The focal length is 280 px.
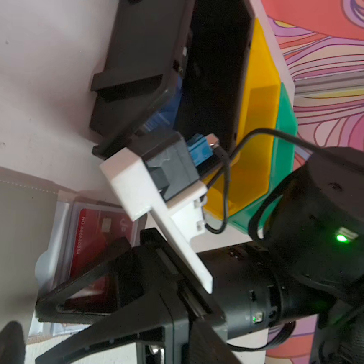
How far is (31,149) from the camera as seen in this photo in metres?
0.173

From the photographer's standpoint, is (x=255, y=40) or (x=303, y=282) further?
(x=255, y=40)

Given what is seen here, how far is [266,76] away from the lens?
0.401 metres

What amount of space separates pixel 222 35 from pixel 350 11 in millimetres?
477

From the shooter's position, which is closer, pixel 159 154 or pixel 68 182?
pixel 159 154

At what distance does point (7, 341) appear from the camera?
7.1cm

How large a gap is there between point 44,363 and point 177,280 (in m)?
0.089

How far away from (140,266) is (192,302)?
39 mm

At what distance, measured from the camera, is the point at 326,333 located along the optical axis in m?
0.217

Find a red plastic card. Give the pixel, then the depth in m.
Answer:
[94, 224], 0.217 m

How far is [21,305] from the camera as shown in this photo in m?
0.173

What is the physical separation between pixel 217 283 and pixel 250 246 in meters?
0.043

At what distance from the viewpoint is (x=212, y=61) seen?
1.061ft

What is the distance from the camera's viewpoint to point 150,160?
14.8cm

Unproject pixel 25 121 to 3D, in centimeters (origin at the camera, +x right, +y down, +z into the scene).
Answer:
(-10.4, -3.8, 16.7)

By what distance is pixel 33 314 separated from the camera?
181 mm

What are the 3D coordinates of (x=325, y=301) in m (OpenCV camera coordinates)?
(0.094, 0.078, 0.229)
